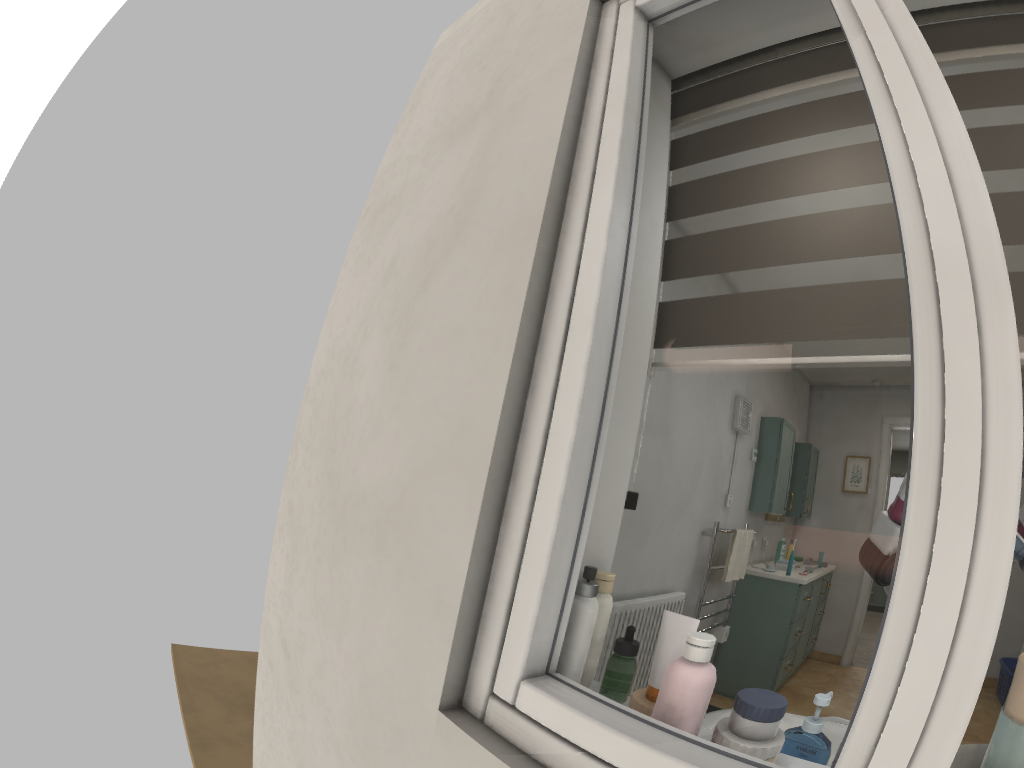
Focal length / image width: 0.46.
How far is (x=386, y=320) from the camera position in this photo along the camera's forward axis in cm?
78.6

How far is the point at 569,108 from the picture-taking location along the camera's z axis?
0.58 metres

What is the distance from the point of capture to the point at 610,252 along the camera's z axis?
0.50 metres

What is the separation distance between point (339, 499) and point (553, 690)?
1.611ft

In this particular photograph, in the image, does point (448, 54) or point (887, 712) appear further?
point (448, 54)

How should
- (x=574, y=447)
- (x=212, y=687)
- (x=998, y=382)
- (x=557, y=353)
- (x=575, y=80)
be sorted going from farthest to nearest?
(x=212, y=687)
(x=575, y=80)
(x=557, y=353)
(x=574, y=447)
(x=998, y=382)

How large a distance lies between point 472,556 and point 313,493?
50.4 cm

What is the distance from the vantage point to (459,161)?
0.77 m

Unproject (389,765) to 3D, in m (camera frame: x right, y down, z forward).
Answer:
(-0.160, 0.499, 0.462)

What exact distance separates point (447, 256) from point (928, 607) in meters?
0.69

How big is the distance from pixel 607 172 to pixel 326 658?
2.735 feet

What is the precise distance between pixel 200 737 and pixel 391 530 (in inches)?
55.77

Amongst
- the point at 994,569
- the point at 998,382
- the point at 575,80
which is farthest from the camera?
the point at 575,80

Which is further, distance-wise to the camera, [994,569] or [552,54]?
[552,54]

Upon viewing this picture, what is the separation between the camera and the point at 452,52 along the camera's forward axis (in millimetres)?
1077

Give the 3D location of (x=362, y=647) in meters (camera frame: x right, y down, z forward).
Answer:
(-0.212, 0.373, 0.574)

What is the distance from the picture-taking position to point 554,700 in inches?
14.63

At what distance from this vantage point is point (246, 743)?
43.84 inches

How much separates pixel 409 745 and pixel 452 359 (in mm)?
495

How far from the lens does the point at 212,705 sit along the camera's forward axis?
124.4 centimetres

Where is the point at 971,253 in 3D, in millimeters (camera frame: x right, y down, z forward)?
(326, -93, 212)

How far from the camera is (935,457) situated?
21.4cm

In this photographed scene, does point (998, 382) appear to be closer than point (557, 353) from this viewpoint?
Yes
